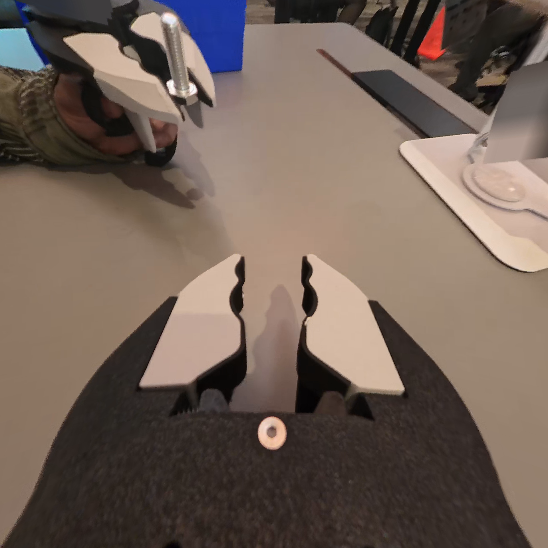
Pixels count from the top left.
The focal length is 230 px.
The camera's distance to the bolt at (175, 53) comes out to 123 millimetres.
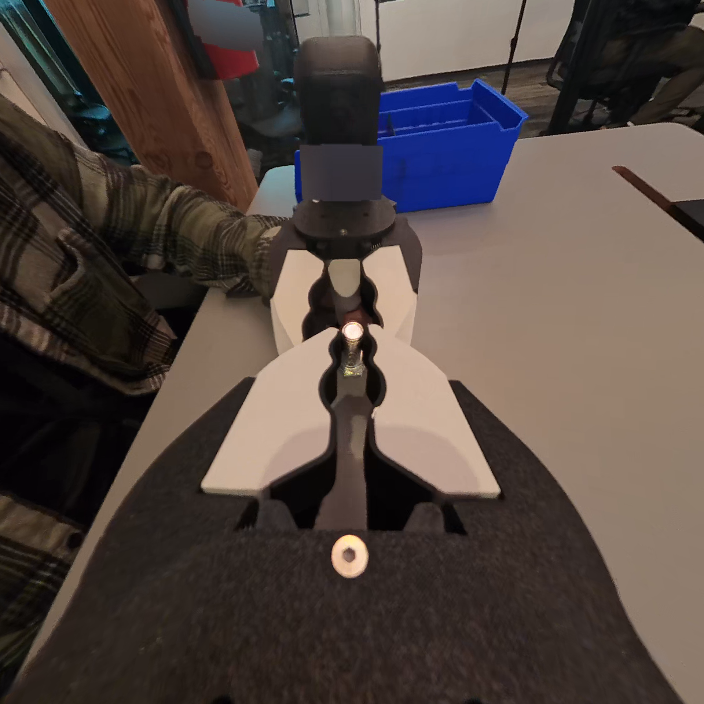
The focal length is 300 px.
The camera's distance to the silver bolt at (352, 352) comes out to 133 millimetres.
